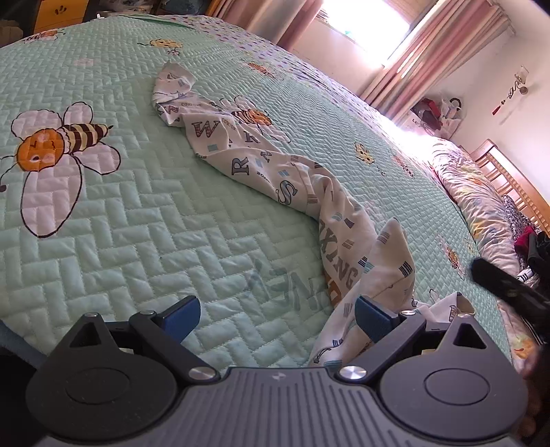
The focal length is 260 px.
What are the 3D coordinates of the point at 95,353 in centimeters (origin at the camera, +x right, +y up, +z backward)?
(-5.5, -3.5, -5.7)

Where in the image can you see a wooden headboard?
(516, 186)

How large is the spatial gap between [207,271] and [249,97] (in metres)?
0.40

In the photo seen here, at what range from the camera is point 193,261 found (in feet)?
0.61

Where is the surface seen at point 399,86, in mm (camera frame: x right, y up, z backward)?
(1167, 1447, -1945)

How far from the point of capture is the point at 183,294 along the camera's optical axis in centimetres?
16.7

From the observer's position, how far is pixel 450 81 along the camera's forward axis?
1819 mm

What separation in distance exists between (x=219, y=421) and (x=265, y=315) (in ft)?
0.50

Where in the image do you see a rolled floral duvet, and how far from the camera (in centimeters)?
(481, 206), 88.8 centimeters

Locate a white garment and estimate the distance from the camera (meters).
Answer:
(241, 155), 0.263 meters

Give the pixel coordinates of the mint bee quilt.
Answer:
(138,241)

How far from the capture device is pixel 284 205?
0.940 ft

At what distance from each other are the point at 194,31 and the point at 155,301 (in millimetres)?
916

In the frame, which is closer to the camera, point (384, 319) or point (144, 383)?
point (144, 383)

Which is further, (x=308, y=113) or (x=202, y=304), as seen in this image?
(x=308, y=113)

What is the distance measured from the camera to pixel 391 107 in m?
2.11

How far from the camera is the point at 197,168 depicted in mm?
248

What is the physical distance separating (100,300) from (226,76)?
51.5 centimetres

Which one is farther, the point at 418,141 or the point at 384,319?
the point at 418,141

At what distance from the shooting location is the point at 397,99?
80.09 inches

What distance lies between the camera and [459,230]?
2.544 feet
